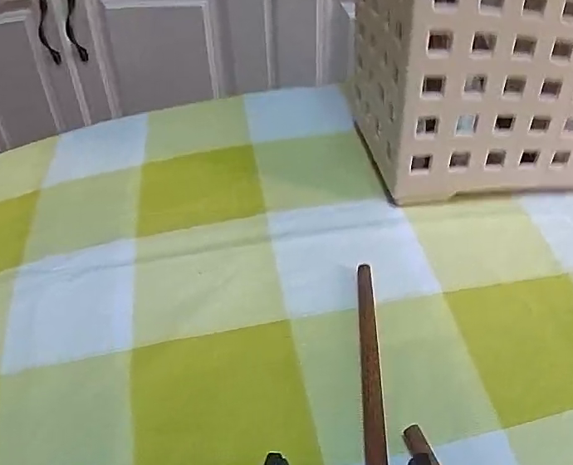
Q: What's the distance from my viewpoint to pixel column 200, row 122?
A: about 28.1 centimetres
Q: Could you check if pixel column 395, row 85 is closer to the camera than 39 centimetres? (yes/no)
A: yes
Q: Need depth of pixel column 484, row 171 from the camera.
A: about 20.7 centimetres
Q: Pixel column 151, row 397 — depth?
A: about 15.6 centimetres
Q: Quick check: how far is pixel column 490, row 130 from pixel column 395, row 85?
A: about 4.3 centimetres
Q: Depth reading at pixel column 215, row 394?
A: about 15.5 centimetres
